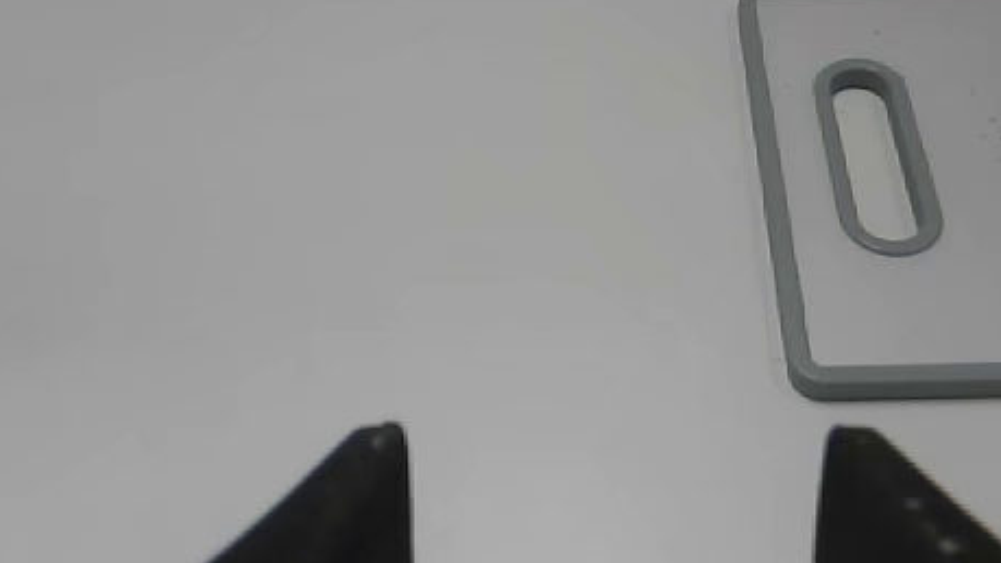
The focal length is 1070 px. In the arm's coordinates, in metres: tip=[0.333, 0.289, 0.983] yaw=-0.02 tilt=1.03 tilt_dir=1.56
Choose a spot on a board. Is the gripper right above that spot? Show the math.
Board: at (786, 201)
Spot straight below the gripper: below the image
Error right in the image ≈ 0.073 m
Error up in the image ≈ 0.230 m
Image right, in the arm's axes = (cos(yaw), sin(yaw)) = (cos(-0.02), sin(-0.02)) = (1.000, -0.020)
Image up, in the arm's axes = (-sin(yaw), cos(yaw)) = (0.020, 1.000)
Move = error right * image right + error up * image up = 0.073 * (1.000, -0.020) + 0.230 * (0.020, 1.000) = (0.078, 0.229) m
Goal = tip + move = (0.333, 0.289) + (0.078, 0.229) = (0.411, 0.518) m
Length of the move = sqrt(0.078^2 + 0.229^2) = 0.242 m
Lined up (within 0.02 m)? 0.242 >= 0.02, so no
